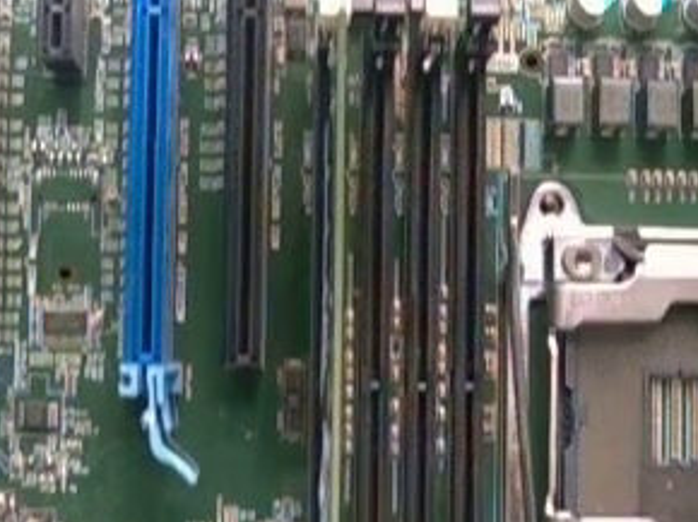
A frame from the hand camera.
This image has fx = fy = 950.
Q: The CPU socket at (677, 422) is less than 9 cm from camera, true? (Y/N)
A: N
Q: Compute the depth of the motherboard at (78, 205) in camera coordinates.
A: roughly 21.1 cm
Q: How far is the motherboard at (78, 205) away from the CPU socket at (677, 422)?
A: roughly 14.2 cm
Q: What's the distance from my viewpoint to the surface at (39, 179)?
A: roughly 21.1 cm
